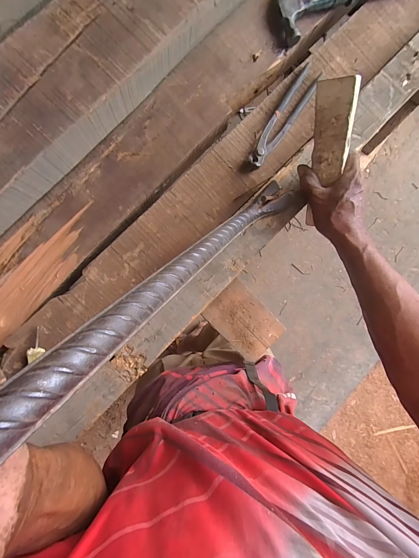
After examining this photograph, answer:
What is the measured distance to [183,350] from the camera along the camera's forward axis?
1.170m

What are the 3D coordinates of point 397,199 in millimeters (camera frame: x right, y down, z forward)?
(964, -408, 1327)

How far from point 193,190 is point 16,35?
12.39 inches

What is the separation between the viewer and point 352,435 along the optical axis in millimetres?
1345

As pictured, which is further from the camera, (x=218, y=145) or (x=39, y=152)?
(x=218, y=145)

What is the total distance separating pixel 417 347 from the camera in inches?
11.63

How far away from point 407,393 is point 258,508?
22.9 cm

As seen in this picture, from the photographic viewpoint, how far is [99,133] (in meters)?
0.422

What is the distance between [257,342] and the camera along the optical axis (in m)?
0.547

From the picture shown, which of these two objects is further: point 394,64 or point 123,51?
point 394,64

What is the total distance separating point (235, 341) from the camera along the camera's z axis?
0.543 meters

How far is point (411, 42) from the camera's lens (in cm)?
45.5

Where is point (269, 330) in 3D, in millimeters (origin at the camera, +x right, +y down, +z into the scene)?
(128, 109, 551)

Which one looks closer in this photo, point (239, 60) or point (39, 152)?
point (39, 152)

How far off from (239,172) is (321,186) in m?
0.152

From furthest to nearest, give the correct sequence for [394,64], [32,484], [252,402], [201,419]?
[394,64] → [252,402] → [201,419] → [32,484]

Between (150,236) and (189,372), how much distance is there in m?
0.298

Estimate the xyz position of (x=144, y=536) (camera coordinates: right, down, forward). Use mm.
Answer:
(-49, 194, 195)

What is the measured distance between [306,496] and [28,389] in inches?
9.18

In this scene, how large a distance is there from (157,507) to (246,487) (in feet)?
0.260

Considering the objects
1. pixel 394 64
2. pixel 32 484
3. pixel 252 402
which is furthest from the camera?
pixel 394 64

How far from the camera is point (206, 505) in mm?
212

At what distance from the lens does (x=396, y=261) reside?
1.344 metres
